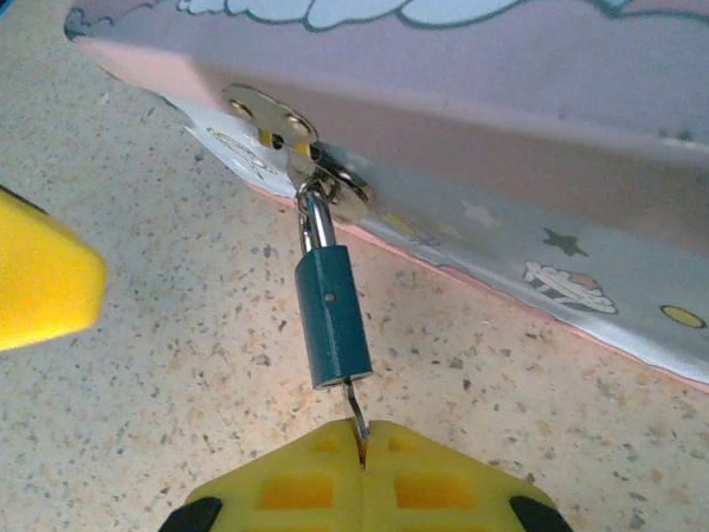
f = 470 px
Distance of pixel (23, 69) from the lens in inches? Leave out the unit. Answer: 14.8
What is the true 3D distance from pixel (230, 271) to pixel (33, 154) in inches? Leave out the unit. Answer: 8.5
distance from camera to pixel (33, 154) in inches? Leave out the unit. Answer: 11.5
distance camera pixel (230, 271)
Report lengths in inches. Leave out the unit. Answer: 6.5
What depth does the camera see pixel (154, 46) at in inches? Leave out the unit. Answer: 3.4
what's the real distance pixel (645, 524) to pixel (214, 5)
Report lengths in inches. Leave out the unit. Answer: 4.8
